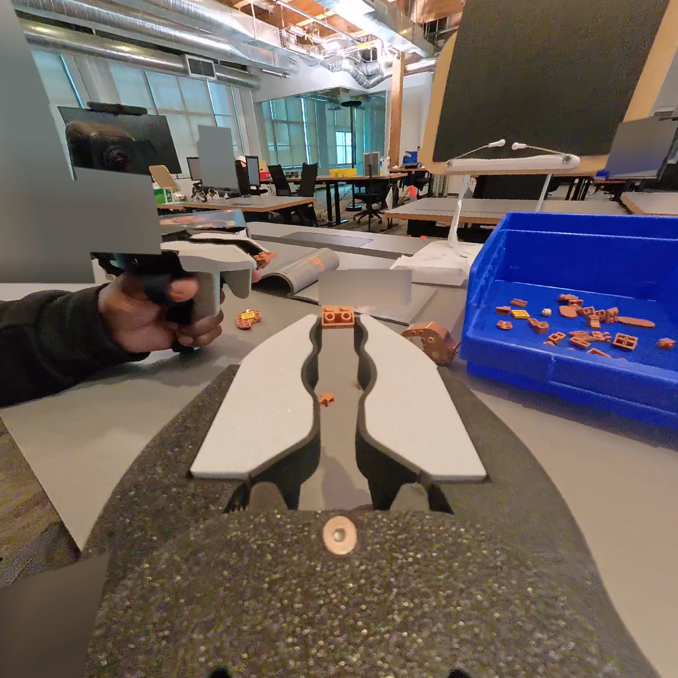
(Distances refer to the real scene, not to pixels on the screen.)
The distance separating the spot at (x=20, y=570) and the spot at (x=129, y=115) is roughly six hundred thirty-one centimetres.
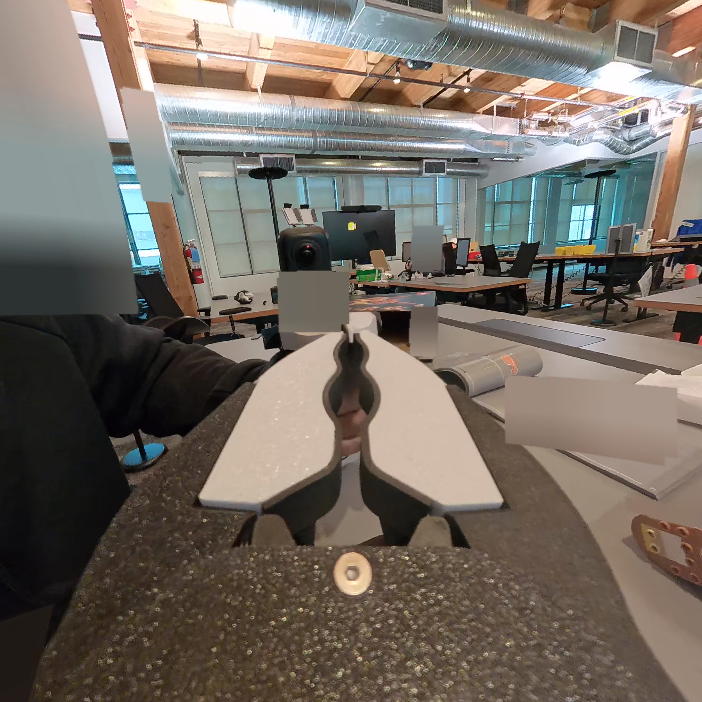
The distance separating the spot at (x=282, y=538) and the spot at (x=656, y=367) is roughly fifty-eight centimetres.
